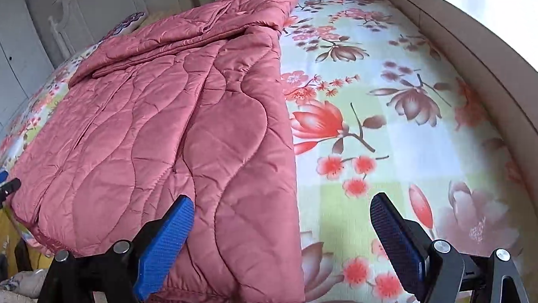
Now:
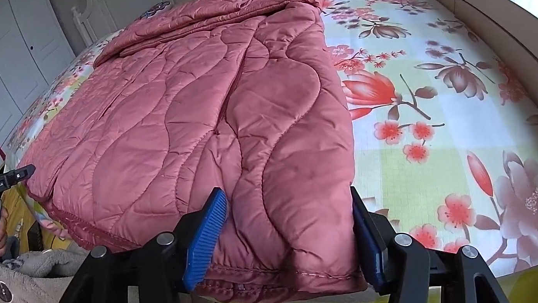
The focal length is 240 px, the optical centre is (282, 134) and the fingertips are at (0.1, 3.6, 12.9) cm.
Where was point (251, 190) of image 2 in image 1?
[206, 229]
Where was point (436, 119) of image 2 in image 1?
[380, 151]
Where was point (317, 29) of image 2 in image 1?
[273, 57]
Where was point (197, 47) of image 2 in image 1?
[161, 75]
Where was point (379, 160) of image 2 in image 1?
[319, 196]
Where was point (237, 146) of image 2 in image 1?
[191, 185]
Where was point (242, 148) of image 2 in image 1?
[196, 187]
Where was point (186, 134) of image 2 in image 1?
[149, 170]
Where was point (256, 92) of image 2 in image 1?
[209, 131]
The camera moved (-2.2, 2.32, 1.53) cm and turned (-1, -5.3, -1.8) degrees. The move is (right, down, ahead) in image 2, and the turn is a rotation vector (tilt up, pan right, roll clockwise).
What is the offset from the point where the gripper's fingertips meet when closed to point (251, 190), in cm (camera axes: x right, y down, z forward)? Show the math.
Same point in image 1: (206, 229)
Lens distortion: too large to triangulate
Depth by eye ~ 11.6 cm
Right of the camera = (x - centre x) * depth / focal length = (251 - 282) * 11.6 / 240 = -1.5 cm
Down from the camera = (y - centre y) * depth / focal length = (190 - 134) * 11.6 / 240 = 2.7 cm
Offset = (right, down, depth) - fingertips = (-1.5, 2.7, 11.6) - (0.1, 3.6, 12.9) = (-1.6, -0.9, -1.3) cm
Is that point where the fingertips would close? maybe
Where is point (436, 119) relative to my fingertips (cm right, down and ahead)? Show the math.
Same point in image 1: (380, 151)
Lens distortion: too large to triangulate
Depth by eye ~ 14.8 cm
Right of the camera ~ 11.2 cm
Down from the camera ~ -1.1 cm
Offset = (right, down, depth) - fingertips = (11.2, -1.1, 14.8) - (0.1, 3.6, 12.9) = (11.1, -4.7, 1.9) cm
Is that point where the fingertips would close? no
